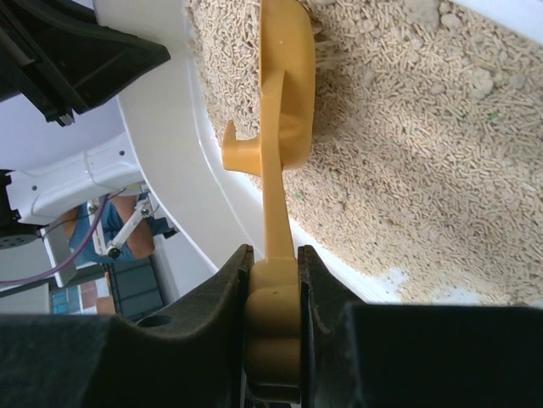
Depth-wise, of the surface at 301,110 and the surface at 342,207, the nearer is the surface at 301,110.
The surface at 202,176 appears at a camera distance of 0.375 m.
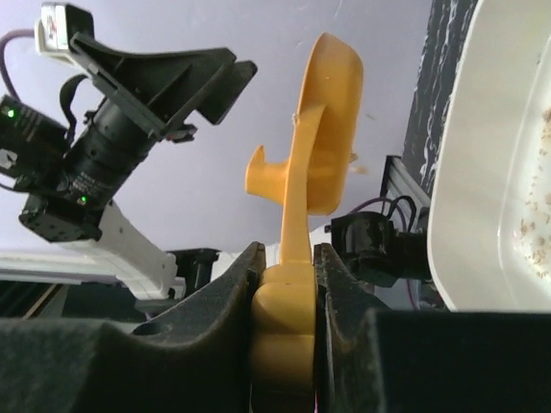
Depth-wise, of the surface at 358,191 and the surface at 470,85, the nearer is the surface at 470,85.
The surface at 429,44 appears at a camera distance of 0.649 m.
